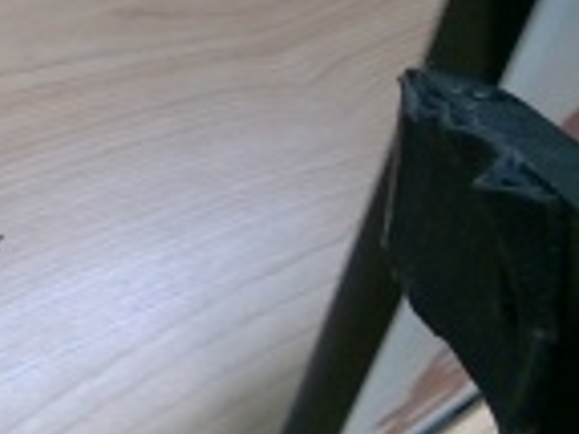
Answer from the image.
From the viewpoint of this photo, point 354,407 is 0.184 metres away.
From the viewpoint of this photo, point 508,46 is 0.123 metres away.
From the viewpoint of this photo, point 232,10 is 0.303 metres away.
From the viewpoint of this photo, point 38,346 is 0.216 metres away.
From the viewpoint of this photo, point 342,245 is 0.272 metres away.
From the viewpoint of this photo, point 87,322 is 0.225 metres away.
